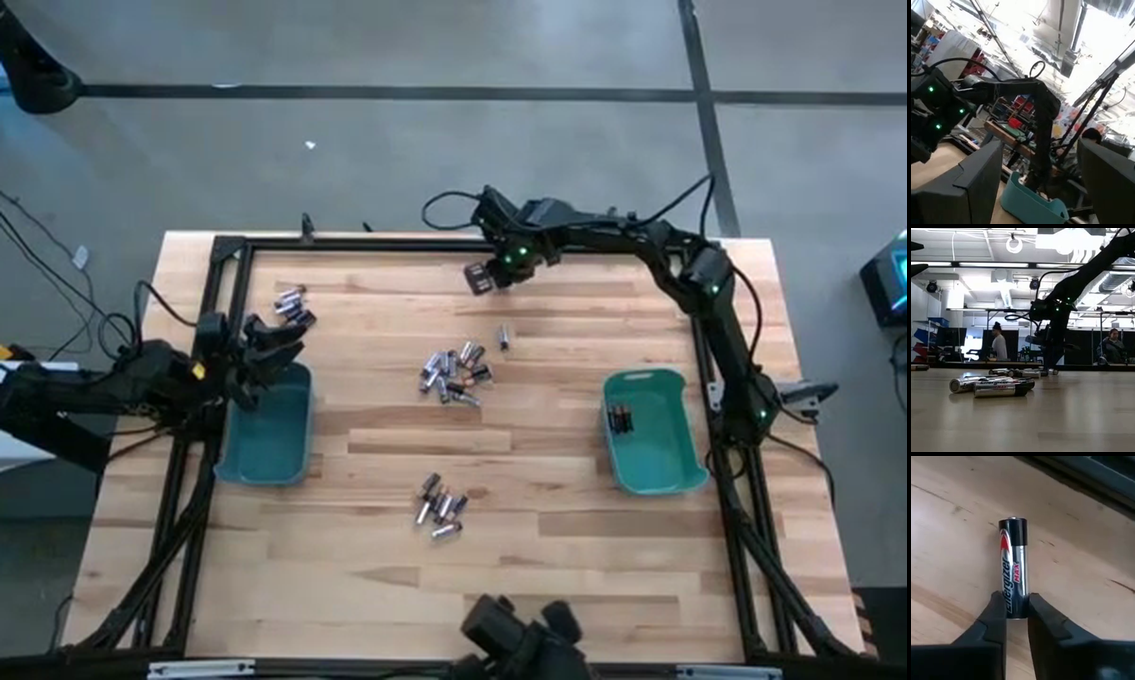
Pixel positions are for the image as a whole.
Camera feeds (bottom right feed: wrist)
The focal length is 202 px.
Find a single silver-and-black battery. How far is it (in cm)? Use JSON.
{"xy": [1013, 558], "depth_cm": 8.7}
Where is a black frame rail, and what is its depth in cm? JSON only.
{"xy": [1118, 487], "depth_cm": 8.5}
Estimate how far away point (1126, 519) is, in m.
0.090
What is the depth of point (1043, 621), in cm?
7.2
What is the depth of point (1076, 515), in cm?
9.2
